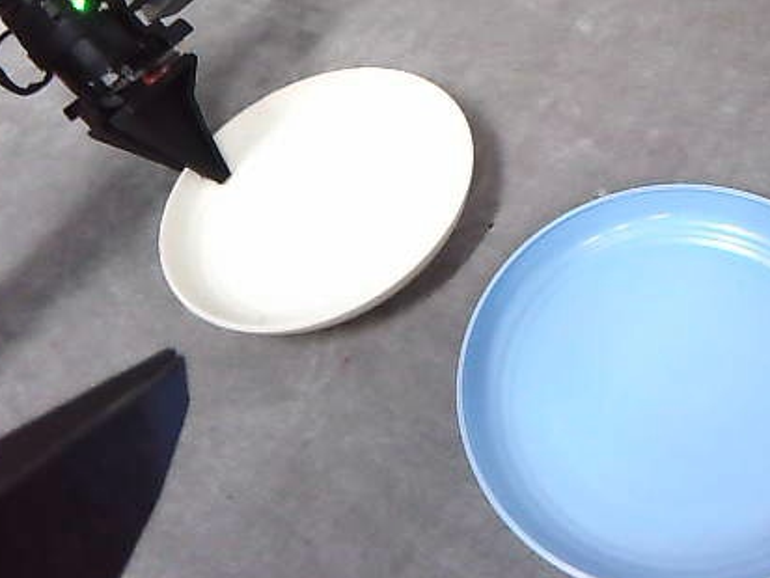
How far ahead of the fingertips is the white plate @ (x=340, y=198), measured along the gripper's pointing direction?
It's 0.378m.
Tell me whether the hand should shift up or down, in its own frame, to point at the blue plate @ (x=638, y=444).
Go down.
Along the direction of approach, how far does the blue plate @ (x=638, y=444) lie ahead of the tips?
About 0.206m along the axis.
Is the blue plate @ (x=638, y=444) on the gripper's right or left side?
right
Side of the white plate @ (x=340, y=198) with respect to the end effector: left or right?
Left, I think.
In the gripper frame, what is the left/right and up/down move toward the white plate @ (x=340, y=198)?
The gripper should go 0.096m left and 0.132m down.
